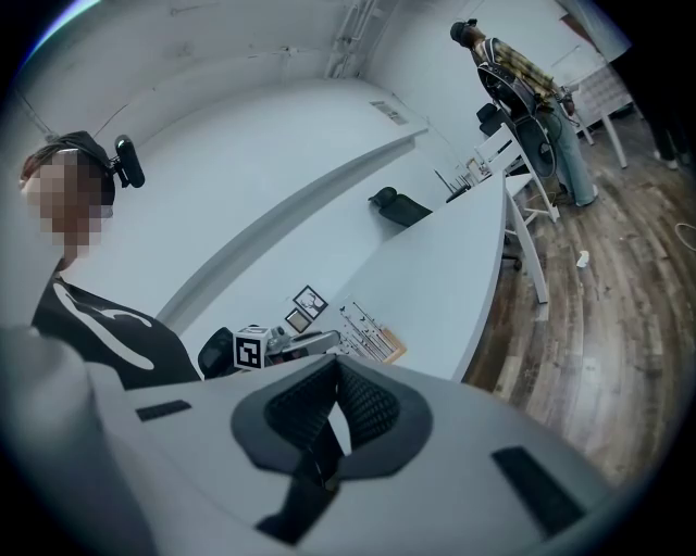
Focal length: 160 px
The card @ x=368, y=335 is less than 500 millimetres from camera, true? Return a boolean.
True

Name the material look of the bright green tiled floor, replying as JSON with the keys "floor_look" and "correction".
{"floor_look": "wood planks", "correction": "The floor is not bright green tile; it has brownish-grey wood-look planks."}

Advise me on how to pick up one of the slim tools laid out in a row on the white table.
Grip a single tool around the middle of its shaft and lift it straight up so the ones beside it stay in place.

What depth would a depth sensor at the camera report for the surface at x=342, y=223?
Approximately 1227 millimetres

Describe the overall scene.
This is a fisheye view of a white-walled room with a wood-look floor, with a gripper's dark, textured fingers in the foreground. A long white table holds a row of slim tools and some black-and-white patterned markers, with a dark office chair behind it. A person in a dark top with a head-mounted device is on the left, and another in a plaid shirt and cap stands in the background wearing a backpack-like device.

